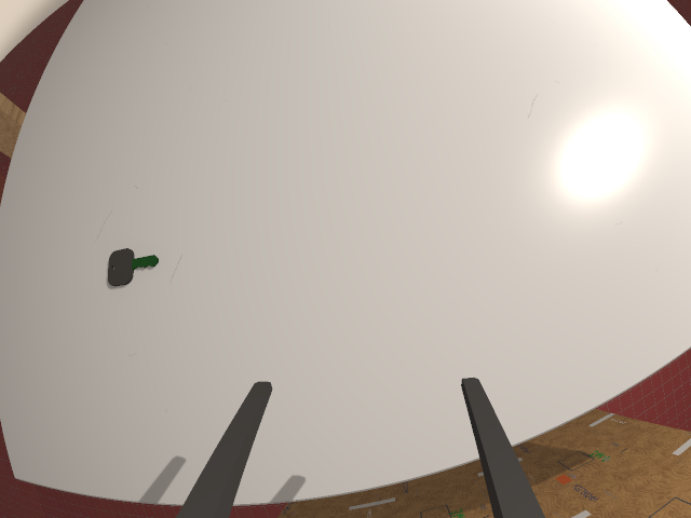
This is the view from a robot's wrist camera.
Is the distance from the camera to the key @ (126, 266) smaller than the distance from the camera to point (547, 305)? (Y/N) N
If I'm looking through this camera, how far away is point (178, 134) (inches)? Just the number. 9.1
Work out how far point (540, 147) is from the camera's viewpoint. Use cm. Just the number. 19.2
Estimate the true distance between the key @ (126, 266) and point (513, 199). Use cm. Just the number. 26.2
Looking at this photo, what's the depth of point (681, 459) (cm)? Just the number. 31.6
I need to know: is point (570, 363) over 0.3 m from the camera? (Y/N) N
